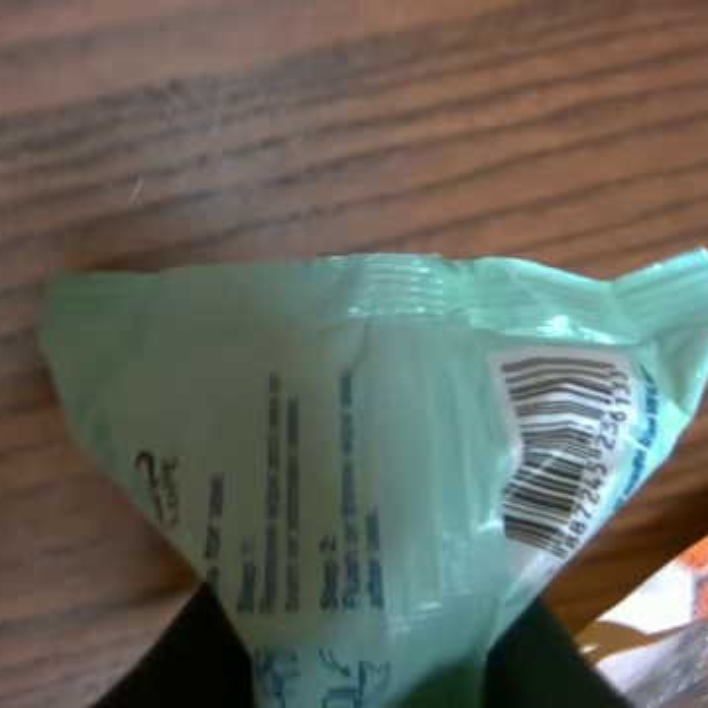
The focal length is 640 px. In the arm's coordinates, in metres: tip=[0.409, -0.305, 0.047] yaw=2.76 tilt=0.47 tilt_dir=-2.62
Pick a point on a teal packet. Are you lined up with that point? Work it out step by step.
Teal packet: pixel (376, 423)
Spot straight below the gripper: (343, 581)
Error right in the picture ≈ 0.000 m
Error up in the picture ≈ 0.026 m
Picture right, in the arm's axes = (cos(yaw), sin(yaw)) = (cos(2.76), sin(2.76)) = (-0.928, 0.372)
Picture up, in the arm's axes = (-sin(yaw), cos(yaw)) = (-0.372, -0.928)
Move = error right × picture right + error up × picture up = 0.000 × (-0.928, 0.372) + 0.026 × (-0.372, -0.928) = (-0.010, -0.024) m
New position = tip + move = (0.409, -0.305) + (-0.010, -0.024) = (0.399, -0.329) m
Distance to move = √((-0.010)² + (-0.024)²) = 0.026 m
Lined up (within 0.02 m)? 0.026 ≥ 0.02, so no
